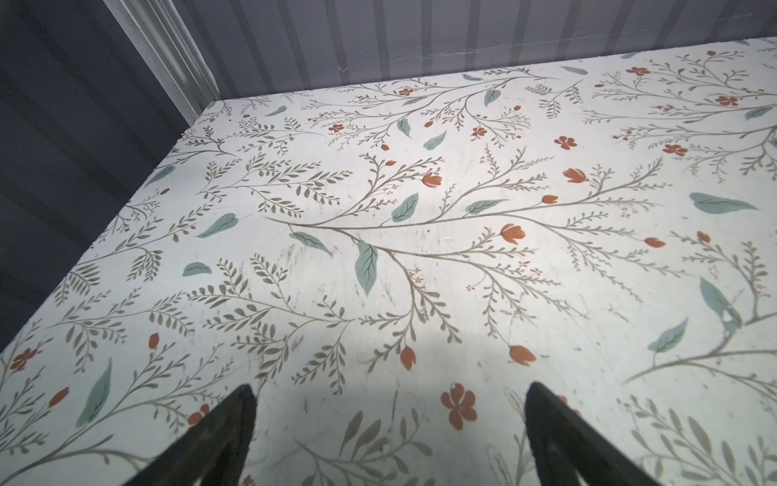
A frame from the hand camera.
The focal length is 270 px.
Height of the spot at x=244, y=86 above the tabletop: 0.0 centimeters.
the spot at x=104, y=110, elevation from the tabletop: 4.2 centimeters.
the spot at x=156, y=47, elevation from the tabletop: 6.2 centimeters.
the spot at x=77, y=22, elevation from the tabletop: 10.1 centimeters.
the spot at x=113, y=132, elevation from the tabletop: 2.5 centimeters.
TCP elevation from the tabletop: 4.3 centimeters.
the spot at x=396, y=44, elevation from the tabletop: 2.1 centimeters.
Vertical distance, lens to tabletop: 14.7 centimeters.
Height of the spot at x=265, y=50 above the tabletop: 3.4 centimeters.
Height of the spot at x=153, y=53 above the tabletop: 5.8 centimeters.
